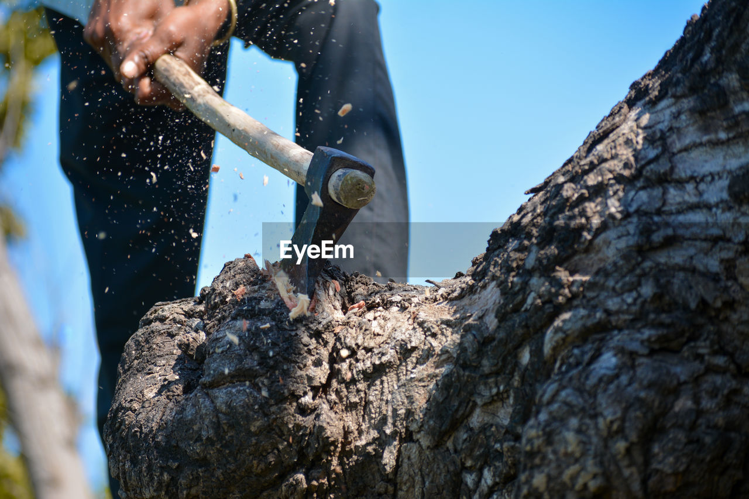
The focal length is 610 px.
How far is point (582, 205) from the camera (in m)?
0.456
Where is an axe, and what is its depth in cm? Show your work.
Location: (288, 159)
Edges: (162, 56), (344, 227)
Apparent size = √((344 - 162)² + (227 - 56)²) = 250 px
Physical size ≈ 25.0 cm
Distance = focal length · physical size / apparent size = 610 · 25.0 / 250 = 61.0 cm
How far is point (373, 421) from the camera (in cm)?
50.1
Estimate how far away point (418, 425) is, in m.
0.477
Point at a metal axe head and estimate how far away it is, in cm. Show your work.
Location: (333, 213)
Edges: (297, 291), (350, 154)
Apparent size = √((350 - 297)² + (291 - 154)²) = 147 px
Physical size ≈ 14.0 cm
Distance = focal length · physical size / apparent size = 610 · 14.0 / 147 = 58.1 cm
